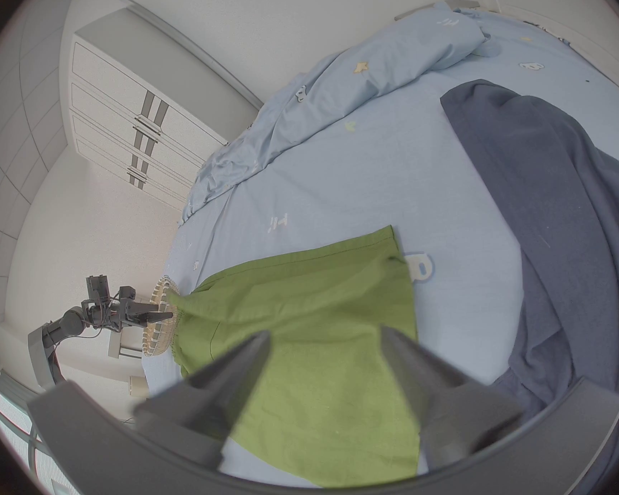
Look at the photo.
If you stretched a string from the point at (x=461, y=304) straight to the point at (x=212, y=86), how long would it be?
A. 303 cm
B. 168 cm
B.
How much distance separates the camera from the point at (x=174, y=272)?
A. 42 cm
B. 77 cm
B.
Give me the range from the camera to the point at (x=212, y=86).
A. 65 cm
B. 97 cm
B.
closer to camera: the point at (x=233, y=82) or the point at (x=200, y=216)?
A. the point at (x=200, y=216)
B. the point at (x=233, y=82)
A.
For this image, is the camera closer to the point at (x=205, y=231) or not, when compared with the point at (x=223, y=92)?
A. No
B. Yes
B.
